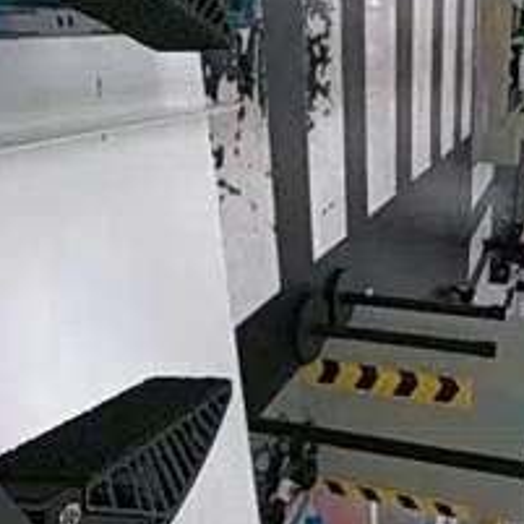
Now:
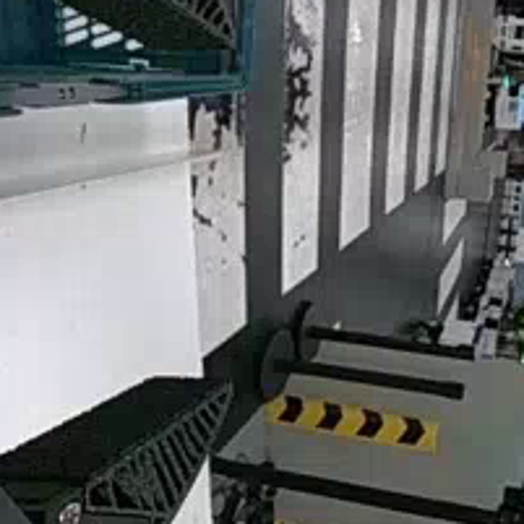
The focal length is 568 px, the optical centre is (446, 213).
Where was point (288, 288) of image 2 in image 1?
[319, 255]
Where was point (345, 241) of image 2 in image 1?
[373, 208]
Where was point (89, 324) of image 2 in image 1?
[119, 273]
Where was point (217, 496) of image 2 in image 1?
[261, 455]
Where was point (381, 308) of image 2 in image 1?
[413, 274]
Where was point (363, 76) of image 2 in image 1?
[383, 42]
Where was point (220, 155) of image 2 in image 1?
[244, 124]
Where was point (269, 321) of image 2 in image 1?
[303, 288]
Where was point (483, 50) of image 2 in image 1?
[505, 10]
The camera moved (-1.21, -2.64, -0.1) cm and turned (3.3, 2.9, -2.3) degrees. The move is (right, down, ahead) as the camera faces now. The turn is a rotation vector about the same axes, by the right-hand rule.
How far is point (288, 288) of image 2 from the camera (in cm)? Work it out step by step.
Match in image 1: (319, 255)
Lens distortion: small
With the camera's turn undone = (319, 255) rotated by (-3.3, -2.9, 2.3) degrees = (285, 283)
Disparity in y = 283 − 288 = -5 px, too small to triangulate
Depth ≈ 268.5 cm
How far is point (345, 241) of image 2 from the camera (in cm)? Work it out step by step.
Match in image 1: (373, 208)
Lens distortion: small
With the camera's turn undone = (373, 208) rotated by (-3.3, -2.9, 2.3) degrees = (343, 237)
Disparity in y = 237 − 241 = -4 px, too small to triangulate
Depth ≈ 341.4 cm
